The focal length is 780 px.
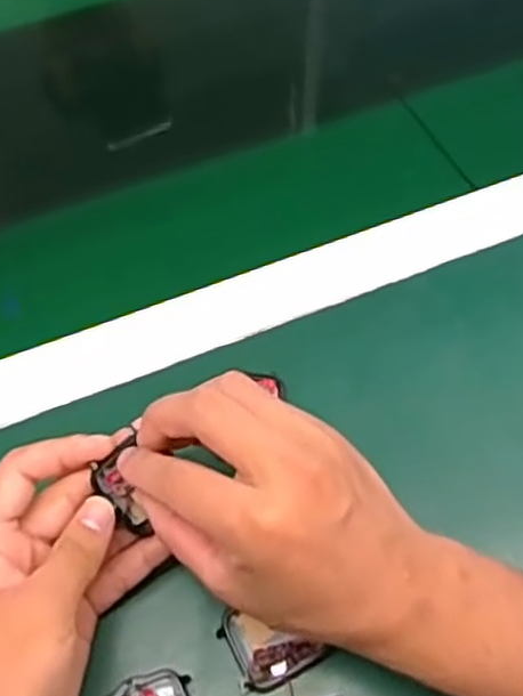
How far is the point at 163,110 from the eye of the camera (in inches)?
42.75

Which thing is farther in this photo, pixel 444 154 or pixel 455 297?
pixel 444 154

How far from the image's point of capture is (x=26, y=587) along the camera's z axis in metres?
0.33

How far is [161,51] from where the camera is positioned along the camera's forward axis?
3.457 feet

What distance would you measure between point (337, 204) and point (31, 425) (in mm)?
278

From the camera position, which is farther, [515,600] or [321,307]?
[321,307]

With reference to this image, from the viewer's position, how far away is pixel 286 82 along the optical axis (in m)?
1.08

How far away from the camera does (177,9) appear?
1.02 m

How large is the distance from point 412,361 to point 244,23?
2.470ft

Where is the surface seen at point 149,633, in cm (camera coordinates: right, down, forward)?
(-5.4, 13.0, 39.2)

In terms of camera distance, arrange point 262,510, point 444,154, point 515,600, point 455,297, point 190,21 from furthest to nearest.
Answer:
1. point 190,21
2. point 444,154
3. point 455,297
4. point 515,600
5. point 262,510

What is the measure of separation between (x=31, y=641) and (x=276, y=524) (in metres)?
0.11

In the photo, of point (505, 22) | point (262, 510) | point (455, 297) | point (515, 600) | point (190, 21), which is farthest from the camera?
point (190, 21)

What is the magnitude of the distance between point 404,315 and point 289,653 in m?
0.19

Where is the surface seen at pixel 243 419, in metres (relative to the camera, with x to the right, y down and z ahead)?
(-0.008, 0.026, 0.320)

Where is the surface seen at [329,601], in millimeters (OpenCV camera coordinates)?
(24, 92, 319)

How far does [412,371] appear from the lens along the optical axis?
45.8 cm

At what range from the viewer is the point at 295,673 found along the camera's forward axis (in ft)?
1.24

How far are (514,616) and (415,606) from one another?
0.125 feet

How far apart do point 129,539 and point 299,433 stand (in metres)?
0.11

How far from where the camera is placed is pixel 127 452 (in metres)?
0.35

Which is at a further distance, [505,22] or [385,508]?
[505,22]

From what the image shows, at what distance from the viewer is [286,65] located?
1.07m
